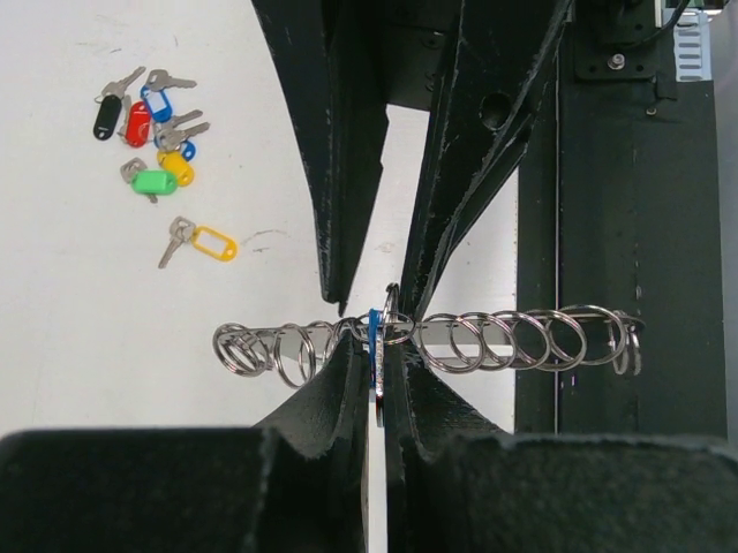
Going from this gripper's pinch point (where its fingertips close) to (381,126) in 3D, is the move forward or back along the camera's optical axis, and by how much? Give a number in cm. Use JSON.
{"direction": "forward", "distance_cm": 2.9}

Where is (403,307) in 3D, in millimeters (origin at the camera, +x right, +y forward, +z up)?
(11, 166, -10)

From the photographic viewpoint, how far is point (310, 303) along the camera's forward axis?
45.6 centimetres

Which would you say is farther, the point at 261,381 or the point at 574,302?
the point at 261,381

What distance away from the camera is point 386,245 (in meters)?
0.454

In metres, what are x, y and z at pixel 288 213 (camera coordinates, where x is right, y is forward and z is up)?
(-0.075, 0.473, 0.059)

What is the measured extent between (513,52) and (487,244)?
336mm

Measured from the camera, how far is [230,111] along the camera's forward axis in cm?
50.0

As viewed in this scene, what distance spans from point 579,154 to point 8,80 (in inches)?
23.39

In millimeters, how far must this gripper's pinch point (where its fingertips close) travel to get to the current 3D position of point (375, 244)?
311

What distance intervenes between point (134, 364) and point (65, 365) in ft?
0.238

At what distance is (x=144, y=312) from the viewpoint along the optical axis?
0.482m

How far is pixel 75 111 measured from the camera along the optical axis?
52.9cm

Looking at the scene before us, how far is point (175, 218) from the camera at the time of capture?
491 mm

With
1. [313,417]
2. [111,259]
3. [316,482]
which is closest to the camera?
[316,482]

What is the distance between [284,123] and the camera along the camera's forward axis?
488 millimetres

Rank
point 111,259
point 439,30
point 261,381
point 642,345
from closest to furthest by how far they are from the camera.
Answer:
point 439,30 < point 642,345 < point 261,381 < point 111,259

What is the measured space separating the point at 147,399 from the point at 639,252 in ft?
1.506

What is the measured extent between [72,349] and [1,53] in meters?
0.340

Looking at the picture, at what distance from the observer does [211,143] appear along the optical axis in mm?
498

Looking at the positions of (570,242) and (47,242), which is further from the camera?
(47,242)

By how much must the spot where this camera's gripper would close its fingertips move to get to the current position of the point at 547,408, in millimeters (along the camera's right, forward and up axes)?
(146, 264, -91)

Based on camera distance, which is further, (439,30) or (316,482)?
(439,30)

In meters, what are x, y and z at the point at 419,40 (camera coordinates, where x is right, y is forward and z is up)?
(0.015, 0.149, 0.070)

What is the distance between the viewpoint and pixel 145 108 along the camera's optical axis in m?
0.512

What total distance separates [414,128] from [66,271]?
0.368 metres

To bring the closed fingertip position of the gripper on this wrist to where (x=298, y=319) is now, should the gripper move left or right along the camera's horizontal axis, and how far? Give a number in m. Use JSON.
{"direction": "left", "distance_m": 0.068}
